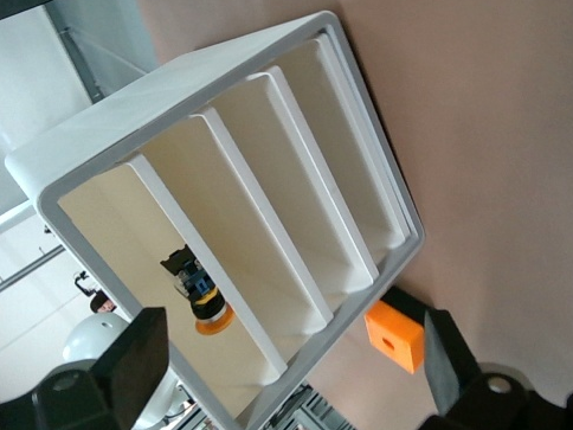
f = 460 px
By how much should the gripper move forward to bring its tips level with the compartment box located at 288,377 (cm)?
25.7 centimeters.
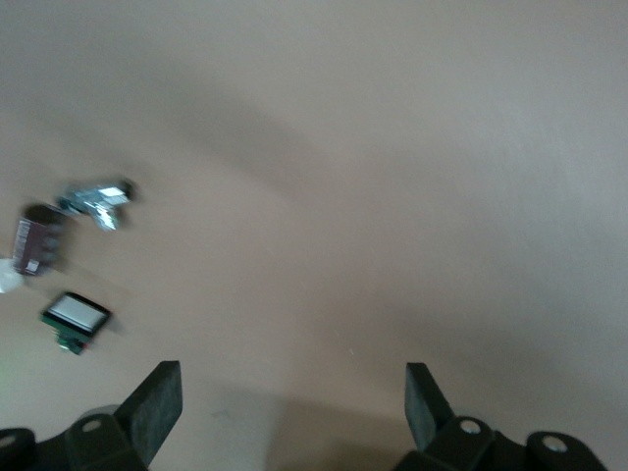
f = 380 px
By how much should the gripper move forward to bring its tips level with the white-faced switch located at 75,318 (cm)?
18.9 centimeters.
